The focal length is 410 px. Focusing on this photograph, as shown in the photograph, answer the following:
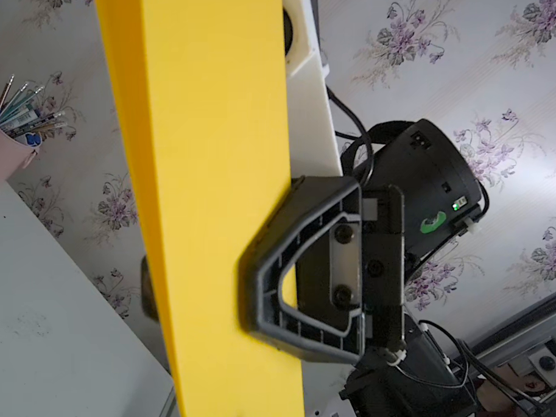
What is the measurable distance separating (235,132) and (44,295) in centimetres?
67.0

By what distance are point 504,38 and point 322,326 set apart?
0.709m

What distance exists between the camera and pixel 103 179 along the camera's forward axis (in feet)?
2.525

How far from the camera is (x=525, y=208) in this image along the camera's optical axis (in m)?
0.742

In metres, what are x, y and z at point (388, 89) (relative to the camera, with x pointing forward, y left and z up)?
(0.718, -0.181, 0.185)

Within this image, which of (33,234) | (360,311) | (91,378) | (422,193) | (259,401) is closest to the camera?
(259,401)

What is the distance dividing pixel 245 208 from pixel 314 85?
0.303 ft

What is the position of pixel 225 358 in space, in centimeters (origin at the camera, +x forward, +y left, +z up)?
(9.3, 1.3, -3.2)

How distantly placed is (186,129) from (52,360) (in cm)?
63.1

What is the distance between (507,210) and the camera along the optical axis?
745 millimetres

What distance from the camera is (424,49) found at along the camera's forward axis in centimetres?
70.4

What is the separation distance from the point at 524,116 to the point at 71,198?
2.685 ft

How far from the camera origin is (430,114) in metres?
0.722

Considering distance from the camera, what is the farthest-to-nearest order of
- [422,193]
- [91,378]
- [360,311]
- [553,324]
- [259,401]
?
[553,324], [91,378], [422,193], [360,311], [259,401]

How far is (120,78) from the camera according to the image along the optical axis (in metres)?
0.065

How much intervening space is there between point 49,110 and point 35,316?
368mm

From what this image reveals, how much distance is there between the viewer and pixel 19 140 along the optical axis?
63.1cm

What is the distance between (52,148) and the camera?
760 millimetres

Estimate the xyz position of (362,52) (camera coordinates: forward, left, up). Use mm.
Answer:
(709, -135, 242)

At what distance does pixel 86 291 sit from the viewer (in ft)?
2.365

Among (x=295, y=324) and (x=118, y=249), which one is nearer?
(x=295, y=324)

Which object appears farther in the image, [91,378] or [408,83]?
[408,83]
